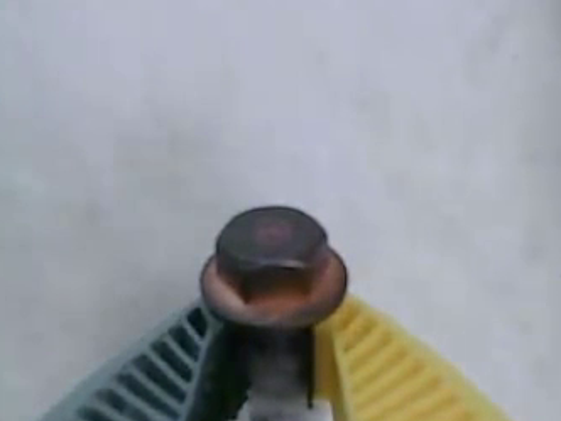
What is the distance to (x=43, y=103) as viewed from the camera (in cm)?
16.5

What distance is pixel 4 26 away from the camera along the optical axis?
16.7cm

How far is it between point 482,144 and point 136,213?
0.239 feet

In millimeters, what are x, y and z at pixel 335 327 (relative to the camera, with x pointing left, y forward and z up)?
(-8, 113, -17)

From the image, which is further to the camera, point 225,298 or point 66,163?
point 66,163

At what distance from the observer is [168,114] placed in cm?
16.1

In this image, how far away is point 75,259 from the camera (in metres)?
0.16

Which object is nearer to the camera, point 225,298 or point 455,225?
point 225,298

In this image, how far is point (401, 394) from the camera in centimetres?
10.0

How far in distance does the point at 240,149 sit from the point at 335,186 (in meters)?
0.02

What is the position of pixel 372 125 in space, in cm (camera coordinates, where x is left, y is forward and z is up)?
(-1.9, 15.4, 1.7)

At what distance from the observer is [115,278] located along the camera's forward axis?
16.3 centimetres

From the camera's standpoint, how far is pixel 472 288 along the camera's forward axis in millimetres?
151

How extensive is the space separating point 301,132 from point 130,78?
39 millimetres

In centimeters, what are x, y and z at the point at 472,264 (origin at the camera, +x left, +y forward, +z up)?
(-3.8, 15.1, -1.1)

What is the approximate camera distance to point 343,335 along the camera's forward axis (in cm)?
11.1

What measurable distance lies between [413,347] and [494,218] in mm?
52

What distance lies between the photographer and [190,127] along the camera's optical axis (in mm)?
160

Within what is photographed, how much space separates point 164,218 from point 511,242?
0.07 meters

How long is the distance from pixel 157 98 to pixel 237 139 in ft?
0.06
